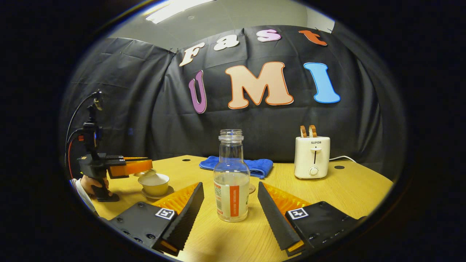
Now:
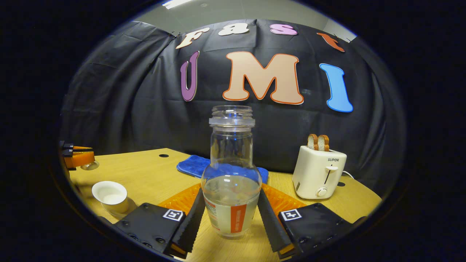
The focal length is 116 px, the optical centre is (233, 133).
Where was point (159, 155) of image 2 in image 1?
[182, 160]
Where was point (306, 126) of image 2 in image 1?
[299, 120]
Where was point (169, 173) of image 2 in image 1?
[193, 170]
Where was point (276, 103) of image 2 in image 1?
[270, 105]
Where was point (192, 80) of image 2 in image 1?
[201, 96]
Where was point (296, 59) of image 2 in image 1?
[282, 65]
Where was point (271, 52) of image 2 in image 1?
[261, 61]
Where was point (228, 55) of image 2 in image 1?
[226, 71]
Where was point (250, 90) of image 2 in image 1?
[248, 98]
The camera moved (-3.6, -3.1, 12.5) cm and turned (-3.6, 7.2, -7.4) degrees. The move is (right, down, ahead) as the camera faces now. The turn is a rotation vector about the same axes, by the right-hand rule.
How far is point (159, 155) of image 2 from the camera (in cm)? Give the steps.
Same point in image 1: (182, 160)
Lens distortion: too large to triangulate
Estimated depth ≈ 56.7 cm
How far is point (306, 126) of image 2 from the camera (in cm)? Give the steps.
Same point in image 1: (299, 120)
Lens distortion: too large to triangulate
Estimated depth ≈ 42.4 cm
